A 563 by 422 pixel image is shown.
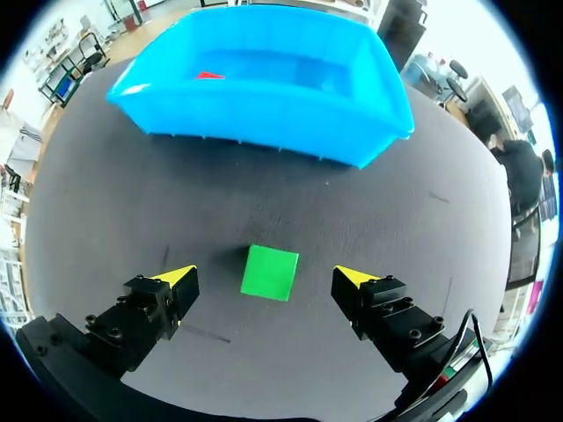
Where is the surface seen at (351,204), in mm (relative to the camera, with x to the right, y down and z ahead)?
(65, -1, 142)

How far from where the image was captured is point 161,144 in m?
0.151

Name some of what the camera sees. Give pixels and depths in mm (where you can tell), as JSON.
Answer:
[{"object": "green cube", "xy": [270, 272], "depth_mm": 104}, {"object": "red cube", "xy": [208, 76]}, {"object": "blue box", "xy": [265, 119], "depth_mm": 112}]

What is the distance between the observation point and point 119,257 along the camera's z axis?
0.127 meters

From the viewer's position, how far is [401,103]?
85 millimetres

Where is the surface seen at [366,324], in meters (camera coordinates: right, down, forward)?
(0.042, 0.053, 0.062)

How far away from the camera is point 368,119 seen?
0.280 ft

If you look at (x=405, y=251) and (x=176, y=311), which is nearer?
(x=176, y=311)

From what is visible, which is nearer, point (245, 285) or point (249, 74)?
point (245, 285)

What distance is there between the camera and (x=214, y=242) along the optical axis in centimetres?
13.6

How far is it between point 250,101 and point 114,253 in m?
0.177

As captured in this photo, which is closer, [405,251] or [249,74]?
[405,251]

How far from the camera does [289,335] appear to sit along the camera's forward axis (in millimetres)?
119

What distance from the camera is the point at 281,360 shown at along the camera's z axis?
0.113 m

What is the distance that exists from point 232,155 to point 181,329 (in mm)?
157

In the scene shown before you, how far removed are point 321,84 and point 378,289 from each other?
0.198 meters

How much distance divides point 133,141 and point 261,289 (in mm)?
193

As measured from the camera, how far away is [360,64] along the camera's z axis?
0.480ft
